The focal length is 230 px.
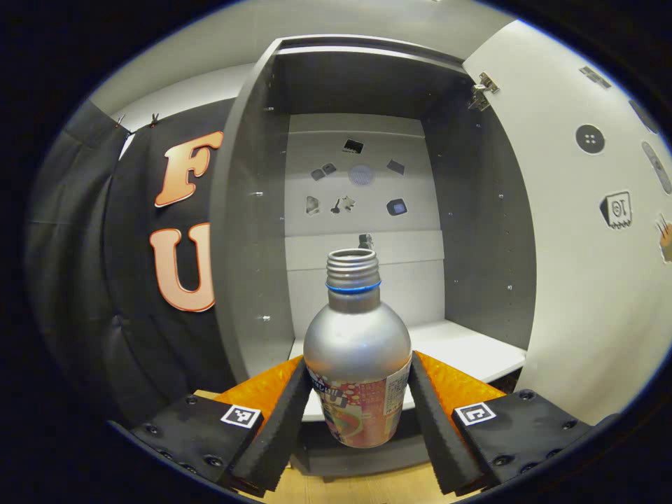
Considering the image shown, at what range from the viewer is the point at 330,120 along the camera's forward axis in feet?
1.648

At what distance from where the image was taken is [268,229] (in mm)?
324

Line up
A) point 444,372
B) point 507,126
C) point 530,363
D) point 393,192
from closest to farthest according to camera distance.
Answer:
1. point 444,372
2. point 530,363
3. point 507,126
4. point 393,192

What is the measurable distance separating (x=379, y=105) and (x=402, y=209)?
1.091 feet

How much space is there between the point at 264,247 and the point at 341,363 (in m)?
0.233

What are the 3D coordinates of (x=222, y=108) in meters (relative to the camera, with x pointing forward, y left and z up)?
(0.688, 0.518, 0.707)

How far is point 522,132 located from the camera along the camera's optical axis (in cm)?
18.9

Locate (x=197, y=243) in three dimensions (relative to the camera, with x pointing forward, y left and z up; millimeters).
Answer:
(626, 449, 30)

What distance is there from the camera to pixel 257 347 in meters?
0.207

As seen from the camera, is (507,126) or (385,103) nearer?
(507,126)

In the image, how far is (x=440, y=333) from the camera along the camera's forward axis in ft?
1.221

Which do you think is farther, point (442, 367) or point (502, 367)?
point (502, 367)

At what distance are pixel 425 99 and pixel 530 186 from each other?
15.65 inches

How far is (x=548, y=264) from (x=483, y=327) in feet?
0.646

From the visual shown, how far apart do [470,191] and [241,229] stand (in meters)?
0.397

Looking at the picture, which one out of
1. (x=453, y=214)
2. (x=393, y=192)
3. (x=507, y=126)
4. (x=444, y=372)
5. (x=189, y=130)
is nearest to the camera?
(x=444, y=372)

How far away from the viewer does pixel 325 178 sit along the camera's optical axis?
1.608 feet

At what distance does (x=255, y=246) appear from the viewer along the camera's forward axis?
0.257 m

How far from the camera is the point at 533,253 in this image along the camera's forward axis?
21.7cm

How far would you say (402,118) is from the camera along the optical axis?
515mm

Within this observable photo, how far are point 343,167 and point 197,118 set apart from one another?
79.9cm

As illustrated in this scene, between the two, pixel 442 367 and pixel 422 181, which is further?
pixel 422 181

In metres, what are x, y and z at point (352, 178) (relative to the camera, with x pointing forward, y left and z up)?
(0.495, -0.036, 0.196)
